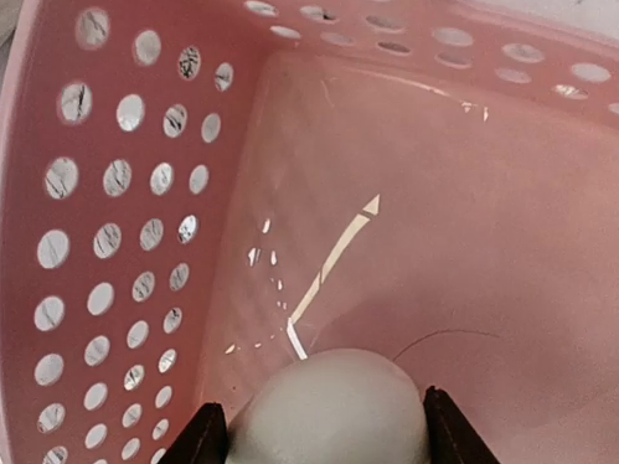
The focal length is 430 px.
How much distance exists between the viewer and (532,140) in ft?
0.344

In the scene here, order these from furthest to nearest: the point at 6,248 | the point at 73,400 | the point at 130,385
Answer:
1. the point at 130,385
2. the point at 73,400
3. the point at 6,248

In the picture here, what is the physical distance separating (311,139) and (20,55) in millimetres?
85

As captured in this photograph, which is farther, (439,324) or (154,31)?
(439,324)

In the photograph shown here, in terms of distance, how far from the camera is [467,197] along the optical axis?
113mm

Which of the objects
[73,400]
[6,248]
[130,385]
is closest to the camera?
[6,248]

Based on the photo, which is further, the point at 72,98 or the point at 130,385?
the point at 130,385

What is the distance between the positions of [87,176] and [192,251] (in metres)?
0.049

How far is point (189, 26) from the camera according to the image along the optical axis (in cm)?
9.0

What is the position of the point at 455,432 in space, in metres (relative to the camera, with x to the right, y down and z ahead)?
(0.030, 0.041, 0.077)

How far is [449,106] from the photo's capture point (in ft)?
0.365

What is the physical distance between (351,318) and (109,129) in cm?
8.6

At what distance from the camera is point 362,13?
0.078 m

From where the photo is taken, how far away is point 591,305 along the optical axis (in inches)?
4.09

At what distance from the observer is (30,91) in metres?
0.061

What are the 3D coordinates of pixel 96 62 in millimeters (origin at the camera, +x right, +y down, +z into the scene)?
(-42, -33, 72)

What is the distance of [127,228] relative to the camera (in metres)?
0.096

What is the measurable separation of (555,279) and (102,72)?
124 mm

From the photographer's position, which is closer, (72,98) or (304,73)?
(72,98)

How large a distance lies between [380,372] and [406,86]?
7.7cm

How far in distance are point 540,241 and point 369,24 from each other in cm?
7.4

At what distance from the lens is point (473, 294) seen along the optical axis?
4.55 inches

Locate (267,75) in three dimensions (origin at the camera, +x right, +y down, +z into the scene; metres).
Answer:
(-0.013, -0.048, 0.126)
